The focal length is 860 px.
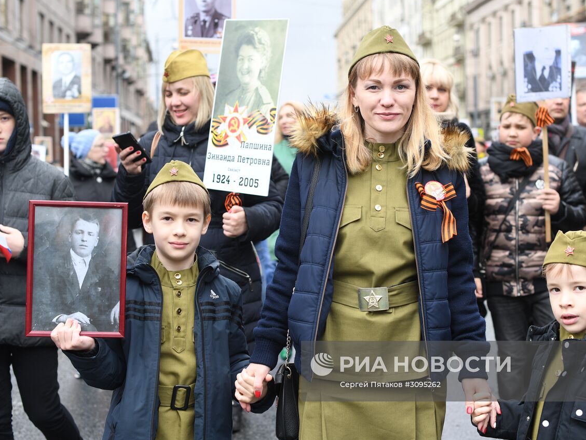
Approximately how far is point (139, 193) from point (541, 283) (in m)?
2.42

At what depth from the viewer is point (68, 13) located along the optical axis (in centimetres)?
4794

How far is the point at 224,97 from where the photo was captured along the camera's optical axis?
4.70m

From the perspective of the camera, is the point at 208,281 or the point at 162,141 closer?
the point at 208,281

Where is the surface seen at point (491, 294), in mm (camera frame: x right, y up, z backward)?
(1222, -457, -5270)

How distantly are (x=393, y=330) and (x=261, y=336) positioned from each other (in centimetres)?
50

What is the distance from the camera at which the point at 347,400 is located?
3.03 metres

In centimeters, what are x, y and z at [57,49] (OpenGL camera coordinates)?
(-331, 239, -1205)

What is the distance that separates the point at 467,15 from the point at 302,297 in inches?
2734

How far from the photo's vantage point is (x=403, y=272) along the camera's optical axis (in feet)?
9.78

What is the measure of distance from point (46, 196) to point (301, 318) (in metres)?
1.95

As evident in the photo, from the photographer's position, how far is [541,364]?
3.24 m

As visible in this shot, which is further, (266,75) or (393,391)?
(266,75)

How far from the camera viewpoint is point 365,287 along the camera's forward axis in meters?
2.99

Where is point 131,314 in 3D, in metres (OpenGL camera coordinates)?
(-0.65, -0.38, -3.43)

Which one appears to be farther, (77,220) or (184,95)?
(184,95)

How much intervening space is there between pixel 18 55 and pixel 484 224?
33.3 meters

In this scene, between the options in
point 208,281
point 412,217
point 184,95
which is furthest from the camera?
point 184,95

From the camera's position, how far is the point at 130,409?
10.9 ft

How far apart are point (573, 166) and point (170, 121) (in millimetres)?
3004

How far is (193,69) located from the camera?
471cm

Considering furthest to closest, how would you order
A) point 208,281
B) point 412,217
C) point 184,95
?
point 184,95
point 208,281
point 412,217

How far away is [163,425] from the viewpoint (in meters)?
3.39
